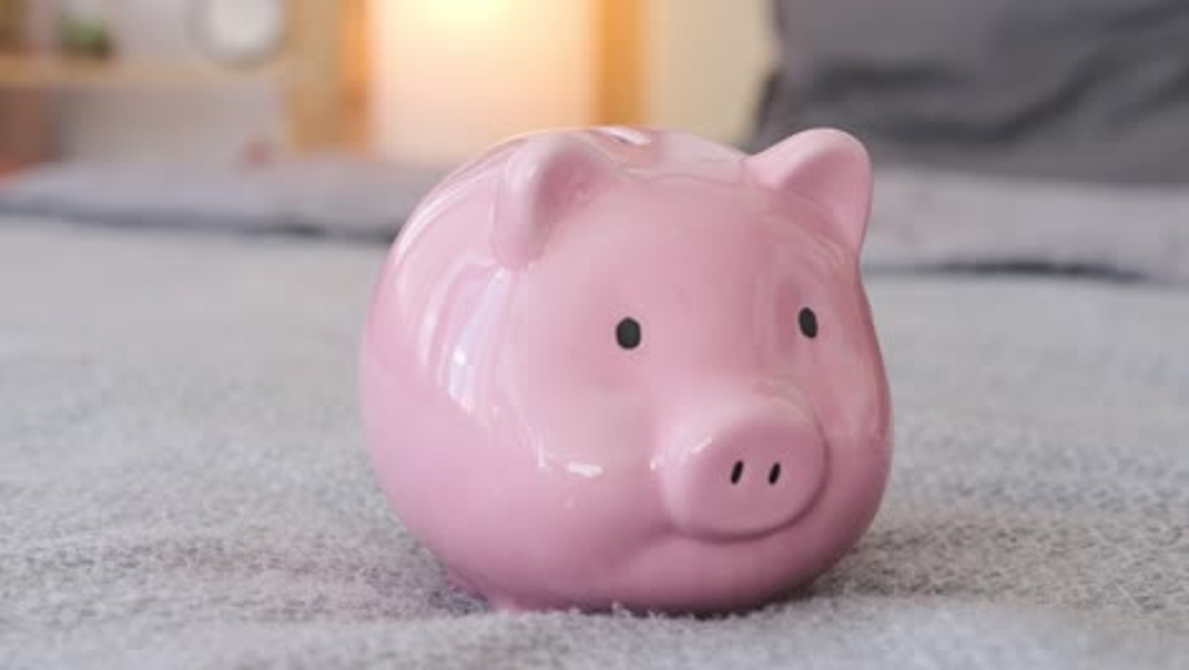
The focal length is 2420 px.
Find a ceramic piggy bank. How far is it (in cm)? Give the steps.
Position in the image: (631, 371)
Endpoints: (367, 422), (870, 321)
Apparent size = sqrt((870 - 367)**2 + (422 - 321)**2) = 513 px
Physical size ~ 11.5 cm
Distance = focal length * physical size / apparent size = 2420 * 11.5 / 513 = 54.2 cm
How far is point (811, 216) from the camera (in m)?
0.571
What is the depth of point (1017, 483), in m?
0.699
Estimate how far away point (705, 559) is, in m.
0.541
